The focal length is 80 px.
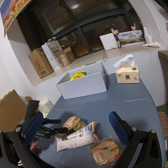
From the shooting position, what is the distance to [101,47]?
988 millimetres

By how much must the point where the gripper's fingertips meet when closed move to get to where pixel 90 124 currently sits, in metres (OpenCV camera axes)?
(0.035, 0.082, 0.103)

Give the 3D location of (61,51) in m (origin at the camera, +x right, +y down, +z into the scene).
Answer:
(-0.270, -0.402, 0.887)

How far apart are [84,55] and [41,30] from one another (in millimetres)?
1017

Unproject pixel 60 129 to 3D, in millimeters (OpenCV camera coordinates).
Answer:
(-66, 133, 201)

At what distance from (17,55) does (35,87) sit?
519mm

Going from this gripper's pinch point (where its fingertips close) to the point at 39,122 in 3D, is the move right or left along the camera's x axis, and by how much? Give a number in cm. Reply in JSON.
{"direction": "left", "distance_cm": 4.3}

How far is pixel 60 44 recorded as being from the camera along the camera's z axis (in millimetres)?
1088

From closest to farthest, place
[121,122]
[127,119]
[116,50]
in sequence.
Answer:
[121,122], [127,119], [116,50]

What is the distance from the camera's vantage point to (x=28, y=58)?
2.879 feet

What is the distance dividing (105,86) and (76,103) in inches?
7.36

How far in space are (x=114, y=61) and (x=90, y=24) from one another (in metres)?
0.717

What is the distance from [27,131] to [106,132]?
24.6 centimetres

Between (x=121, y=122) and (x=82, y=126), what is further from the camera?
(x=82, y=126)

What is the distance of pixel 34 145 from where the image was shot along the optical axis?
6.68 inches

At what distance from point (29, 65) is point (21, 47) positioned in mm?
317

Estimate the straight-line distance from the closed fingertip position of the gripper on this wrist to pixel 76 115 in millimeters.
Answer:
251

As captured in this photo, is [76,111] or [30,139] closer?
[30,139]

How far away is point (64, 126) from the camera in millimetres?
269

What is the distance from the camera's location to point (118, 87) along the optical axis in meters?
0.410

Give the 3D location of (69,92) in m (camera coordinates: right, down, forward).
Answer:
(-0.090, 0.052, 0.480)

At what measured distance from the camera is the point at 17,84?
99.4 cm

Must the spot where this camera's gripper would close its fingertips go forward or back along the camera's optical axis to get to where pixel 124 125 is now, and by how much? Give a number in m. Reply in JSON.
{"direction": "back", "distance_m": 0.054}

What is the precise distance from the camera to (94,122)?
233mm

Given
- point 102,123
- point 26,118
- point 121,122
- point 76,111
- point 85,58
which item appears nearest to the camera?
point 121,122

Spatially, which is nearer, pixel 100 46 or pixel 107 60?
pixel 107 60

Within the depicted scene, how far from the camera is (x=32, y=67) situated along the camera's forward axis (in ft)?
3.038
